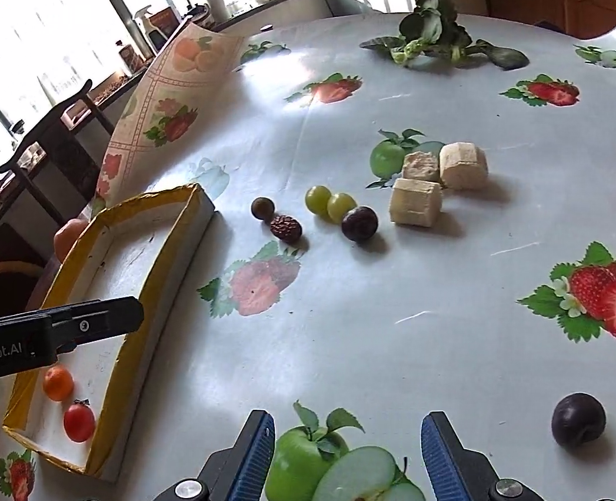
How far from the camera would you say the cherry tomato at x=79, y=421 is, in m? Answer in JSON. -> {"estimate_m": 0.232}
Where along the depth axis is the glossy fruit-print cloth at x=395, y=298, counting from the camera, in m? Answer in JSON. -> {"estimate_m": 0.227}
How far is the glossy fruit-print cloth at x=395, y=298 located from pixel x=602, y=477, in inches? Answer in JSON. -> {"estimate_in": 6.5}
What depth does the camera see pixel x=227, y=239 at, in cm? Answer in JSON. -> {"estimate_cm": 34.3}
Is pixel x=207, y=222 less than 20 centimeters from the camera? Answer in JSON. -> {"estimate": false}
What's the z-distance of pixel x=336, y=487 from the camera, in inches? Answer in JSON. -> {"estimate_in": 6.0}
